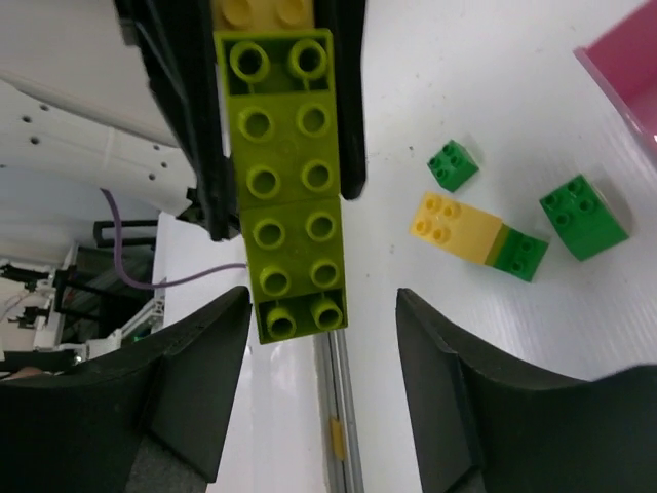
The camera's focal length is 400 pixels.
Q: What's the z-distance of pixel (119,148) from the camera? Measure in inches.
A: 15.6 in or so.
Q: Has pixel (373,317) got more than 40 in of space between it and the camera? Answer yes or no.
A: no
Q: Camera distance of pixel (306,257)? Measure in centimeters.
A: Close to 12.8 cm.
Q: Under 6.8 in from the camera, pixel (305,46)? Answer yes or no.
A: yes
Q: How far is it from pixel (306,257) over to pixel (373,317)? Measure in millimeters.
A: My estimate is 288 mm.
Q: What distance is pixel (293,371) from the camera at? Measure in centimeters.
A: That's 47.7 cm.
